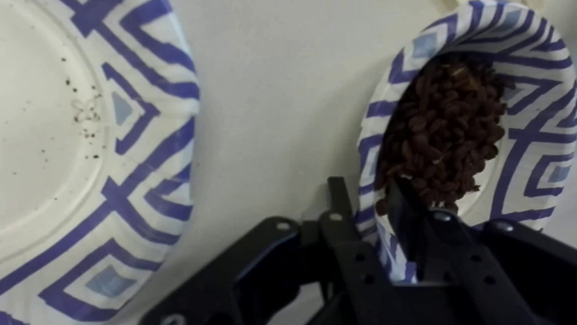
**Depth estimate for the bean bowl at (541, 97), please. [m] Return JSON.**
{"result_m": 0.167}

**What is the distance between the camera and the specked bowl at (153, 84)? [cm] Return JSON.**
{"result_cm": 10.9}

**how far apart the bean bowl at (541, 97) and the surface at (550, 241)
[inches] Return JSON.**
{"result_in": 3.4}

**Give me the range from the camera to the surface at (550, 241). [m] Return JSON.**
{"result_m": 0.110}

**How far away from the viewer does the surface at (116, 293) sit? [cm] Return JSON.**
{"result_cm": 11.4}

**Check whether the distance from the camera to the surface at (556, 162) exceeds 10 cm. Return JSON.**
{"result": true}

